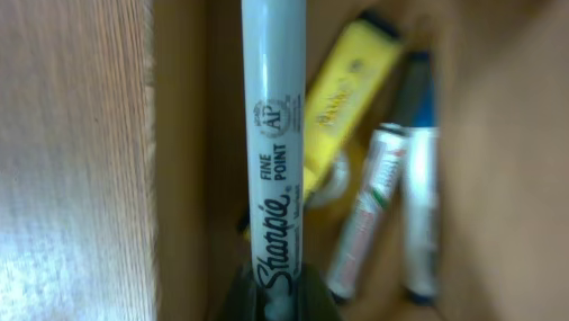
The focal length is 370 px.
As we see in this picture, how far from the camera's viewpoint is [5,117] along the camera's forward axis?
0.187 m

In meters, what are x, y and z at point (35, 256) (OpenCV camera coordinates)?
(-0.140, 0.054, 0.204)

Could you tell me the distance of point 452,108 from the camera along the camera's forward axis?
0.676 feet

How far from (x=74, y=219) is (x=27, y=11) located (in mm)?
110

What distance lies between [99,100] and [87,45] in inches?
1.12

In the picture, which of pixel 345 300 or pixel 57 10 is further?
pixel 345 300

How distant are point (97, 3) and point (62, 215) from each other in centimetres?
11.5

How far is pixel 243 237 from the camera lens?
20.7 cm

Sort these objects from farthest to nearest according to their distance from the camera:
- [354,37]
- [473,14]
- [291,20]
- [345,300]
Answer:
[345,300], [473,14], [354,37], [291,20]

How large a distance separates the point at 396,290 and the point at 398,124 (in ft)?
0.347

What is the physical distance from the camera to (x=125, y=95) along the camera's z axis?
19.0 cm

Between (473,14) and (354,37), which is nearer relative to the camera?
(354,37)

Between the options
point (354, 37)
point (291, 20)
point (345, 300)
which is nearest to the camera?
point (291, 20)

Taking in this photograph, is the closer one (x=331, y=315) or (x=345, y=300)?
(x=331, y=315)

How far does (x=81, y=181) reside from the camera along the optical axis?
0.197 meters

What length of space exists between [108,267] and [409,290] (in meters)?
0.180

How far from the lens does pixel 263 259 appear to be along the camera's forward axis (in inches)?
3.10

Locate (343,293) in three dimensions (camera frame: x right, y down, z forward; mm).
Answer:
(33, 75, 210)

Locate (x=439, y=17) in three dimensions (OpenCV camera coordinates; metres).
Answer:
(0.084, -0.078, 0.196)

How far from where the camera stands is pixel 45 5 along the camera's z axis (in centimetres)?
17.7

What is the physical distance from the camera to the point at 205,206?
0.643 feet

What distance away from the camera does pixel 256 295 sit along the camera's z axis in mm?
81

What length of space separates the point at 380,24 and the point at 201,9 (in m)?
0.085
